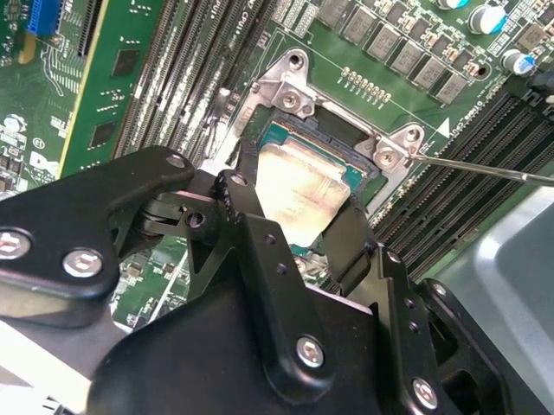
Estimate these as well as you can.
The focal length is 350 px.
Query: What distance separates point column 469, row 328 from the camera? In m, please. Return JSON.
Result: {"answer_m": 0.099}
Query: Length of the straight line joining point column 314, row 278 and point column 181, row 303? In m, please. Return JSON.
Result: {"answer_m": 0.081}
Query: Please tell me the depth of point column 282, row 270 as seen from the camera. In m, please. Return JSON.
Result: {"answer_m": 0.078}
